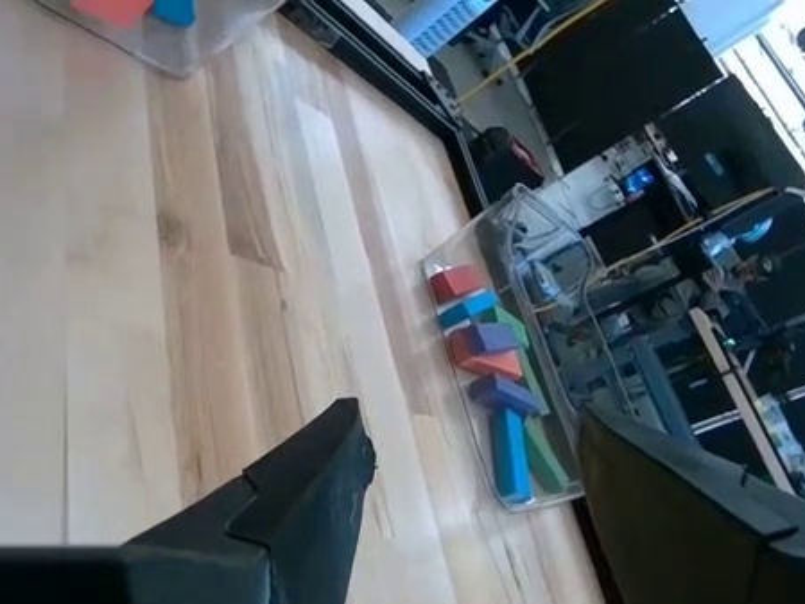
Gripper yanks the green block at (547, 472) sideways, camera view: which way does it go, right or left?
left

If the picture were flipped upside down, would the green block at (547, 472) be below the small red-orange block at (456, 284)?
no

